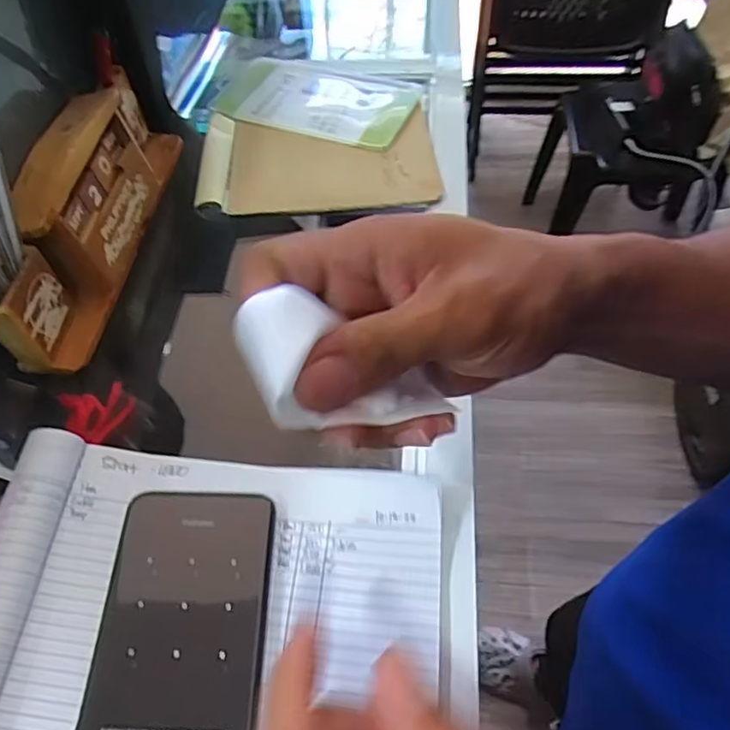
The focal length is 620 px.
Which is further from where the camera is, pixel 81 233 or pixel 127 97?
pixel 127 97

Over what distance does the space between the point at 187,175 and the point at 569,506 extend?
1.213 metres

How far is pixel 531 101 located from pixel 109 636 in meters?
2.027

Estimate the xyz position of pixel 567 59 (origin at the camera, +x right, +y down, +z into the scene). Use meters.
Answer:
(0.615, -0.931, 1.914)

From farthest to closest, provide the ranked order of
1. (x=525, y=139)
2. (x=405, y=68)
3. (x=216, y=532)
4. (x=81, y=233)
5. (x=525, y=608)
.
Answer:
(x=525, y=139), (x=405, y=68), (x=525, y=608), (x=81, y=233), (x=216, y=532)

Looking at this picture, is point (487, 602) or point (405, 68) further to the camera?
point (405, 68)

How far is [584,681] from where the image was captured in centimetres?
35.4

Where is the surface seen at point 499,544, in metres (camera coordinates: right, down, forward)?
(0.300, 0.404, 1.414)

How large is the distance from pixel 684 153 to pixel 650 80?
0.195 meters

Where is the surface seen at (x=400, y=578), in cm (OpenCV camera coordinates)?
(1.6, 10.2, 29.9)

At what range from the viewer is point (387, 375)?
21.1 centimetres

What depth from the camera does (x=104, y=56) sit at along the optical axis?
42.0 centimetres

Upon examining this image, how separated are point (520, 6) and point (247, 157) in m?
1.700

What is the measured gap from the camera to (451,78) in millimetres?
2068

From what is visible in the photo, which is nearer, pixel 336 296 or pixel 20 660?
pixel 336 296

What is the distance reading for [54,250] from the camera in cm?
37.5

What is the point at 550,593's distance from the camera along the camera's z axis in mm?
1352

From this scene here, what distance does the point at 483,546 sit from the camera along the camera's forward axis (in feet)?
4.607

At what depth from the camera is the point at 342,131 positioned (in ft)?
1.852

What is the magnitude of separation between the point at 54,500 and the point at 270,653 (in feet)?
0.436

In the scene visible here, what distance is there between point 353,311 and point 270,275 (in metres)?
0.034

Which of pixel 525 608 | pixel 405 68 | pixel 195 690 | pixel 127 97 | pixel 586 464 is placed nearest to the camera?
pixel 195 690

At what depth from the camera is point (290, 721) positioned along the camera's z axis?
16.9 cm
